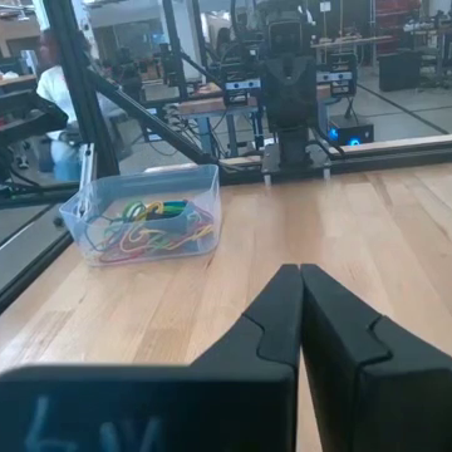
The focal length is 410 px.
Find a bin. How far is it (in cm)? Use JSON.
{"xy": [200, 200], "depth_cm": 51.0}
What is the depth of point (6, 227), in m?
3.08
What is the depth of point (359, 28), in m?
4.12
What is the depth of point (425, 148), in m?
0.78
